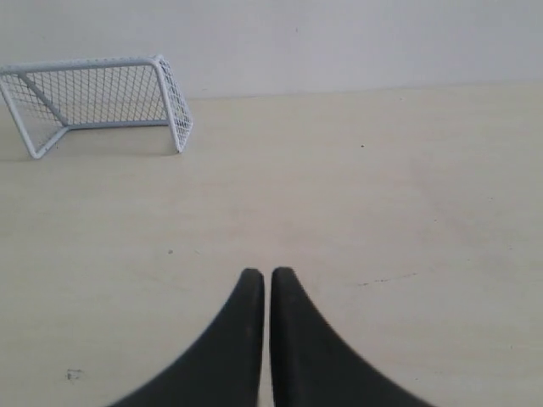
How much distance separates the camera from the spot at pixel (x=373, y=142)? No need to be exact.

52 centimeters

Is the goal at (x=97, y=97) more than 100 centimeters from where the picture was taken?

no

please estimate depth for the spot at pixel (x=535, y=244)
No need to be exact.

35 centimeters

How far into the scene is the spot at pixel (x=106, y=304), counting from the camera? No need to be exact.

34 centimeters

